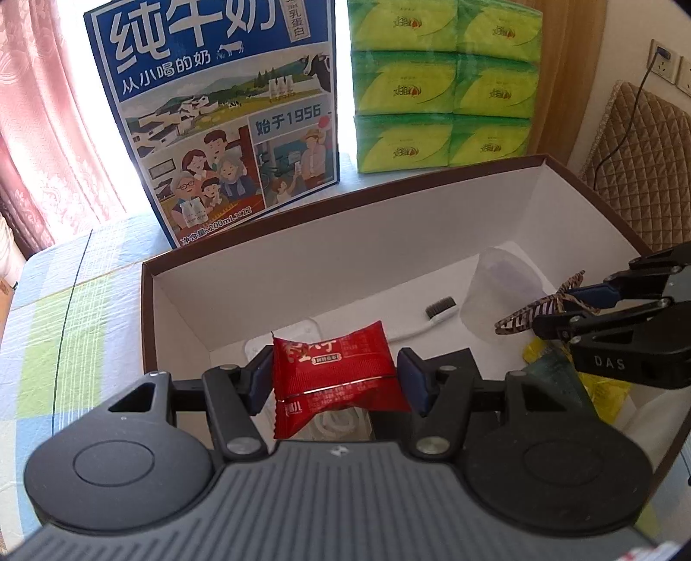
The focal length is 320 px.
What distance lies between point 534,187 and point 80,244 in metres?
0.569

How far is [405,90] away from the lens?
32.9 cm

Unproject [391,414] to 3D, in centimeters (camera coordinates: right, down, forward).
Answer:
(3.1, 8.5, 17.9)

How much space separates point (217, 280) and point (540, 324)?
220 millimetres

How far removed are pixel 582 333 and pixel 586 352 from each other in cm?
2.5

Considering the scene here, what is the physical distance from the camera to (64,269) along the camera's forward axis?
32.1 cm

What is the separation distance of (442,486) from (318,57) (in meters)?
0.332

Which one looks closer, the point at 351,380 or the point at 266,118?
the point at 351,380

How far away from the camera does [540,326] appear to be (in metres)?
0.193

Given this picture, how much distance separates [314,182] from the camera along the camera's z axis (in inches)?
14.54

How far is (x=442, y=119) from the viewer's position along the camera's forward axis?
0.361 m

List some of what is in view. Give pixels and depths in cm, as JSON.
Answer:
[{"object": "red snack packet", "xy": [335, 373], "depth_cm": 12.7}]

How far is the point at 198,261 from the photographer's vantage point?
0.176 meters

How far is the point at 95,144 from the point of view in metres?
0.870

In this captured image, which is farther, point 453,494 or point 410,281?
point 410,281

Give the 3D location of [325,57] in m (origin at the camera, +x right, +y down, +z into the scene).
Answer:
(-0.014, -0.215, 0.266)

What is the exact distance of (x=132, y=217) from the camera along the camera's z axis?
1.236 ft

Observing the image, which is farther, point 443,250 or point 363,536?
point 443,250
